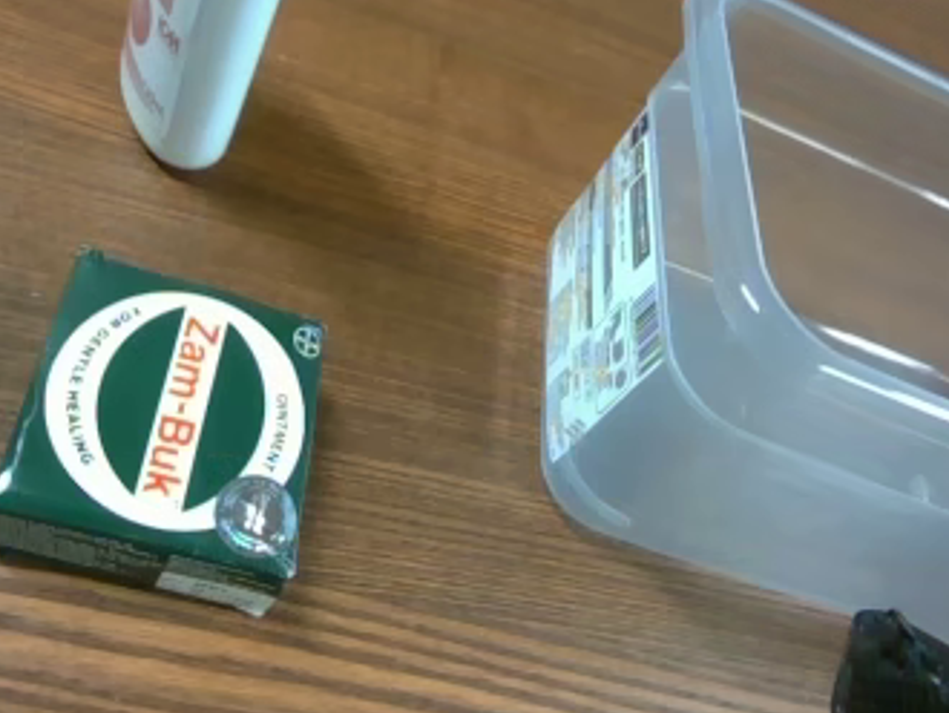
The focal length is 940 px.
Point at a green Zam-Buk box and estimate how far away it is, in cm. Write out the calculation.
Pixel: (150, 481)
Opposite edges: (125, 581), (218, 291)
Apparent span = √((218 − 125)² + (581 − 291)²) = 305 px
True span ≈ 6.7 cm
Depth = focal length × true span ÷ apparent span = 940 × 6.7 ÷ 305 = 20.6 cm
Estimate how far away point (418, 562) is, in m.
0.230
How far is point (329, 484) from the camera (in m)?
0.232
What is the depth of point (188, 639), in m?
0.199
